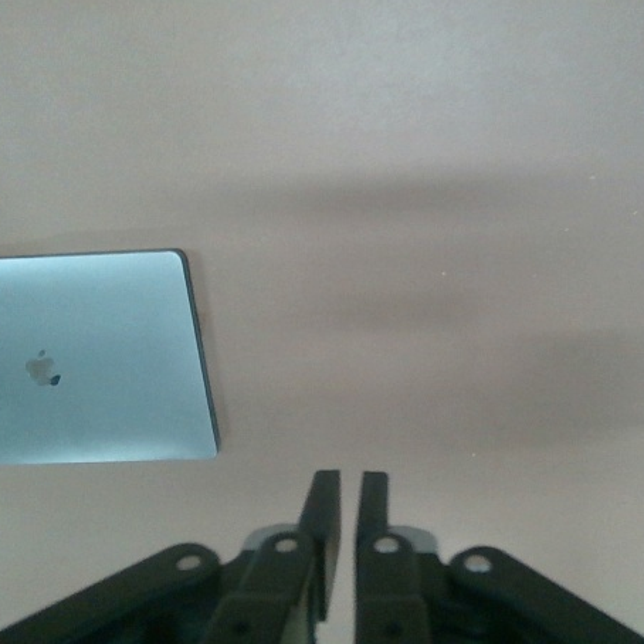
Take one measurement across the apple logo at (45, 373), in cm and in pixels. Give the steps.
Physical span ≈ 3.1 cm
Edges: (34, 359), (56, 385)
Span in pixels = √((56 - 34)² + (385 - 359)²) = 34 px
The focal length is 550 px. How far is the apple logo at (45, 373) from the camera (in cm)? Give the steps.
Depth = focal length · physical span / span in pixels = 550 · 3.1 / 34 = 50.1 cm
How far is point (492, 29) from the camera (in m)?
0.421
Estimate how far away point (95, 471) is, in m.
0.564
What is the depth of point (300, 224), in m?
0.475
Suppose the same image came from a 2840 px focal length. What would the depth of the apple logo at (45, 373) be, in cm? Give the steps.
Depth = focal length · physical span / span in pixels = 2840 · 3.1 / 34 = 258.9 cm
